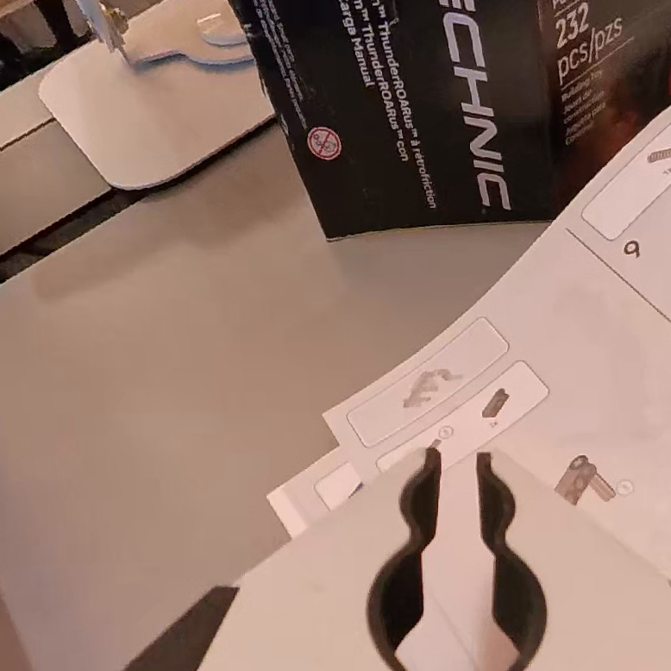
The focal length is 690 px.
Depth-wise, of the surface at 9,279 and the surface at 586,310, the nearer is the surface at 586,310.
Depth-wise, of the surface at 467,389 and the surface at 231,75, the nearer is the surface at 467,389.
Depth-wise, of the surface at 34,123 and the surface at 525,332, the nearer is the surface at 525,332.
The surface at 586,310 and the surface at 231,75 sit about 26 cm from each other.
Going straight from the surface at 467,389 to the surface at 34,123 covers 32 cm.
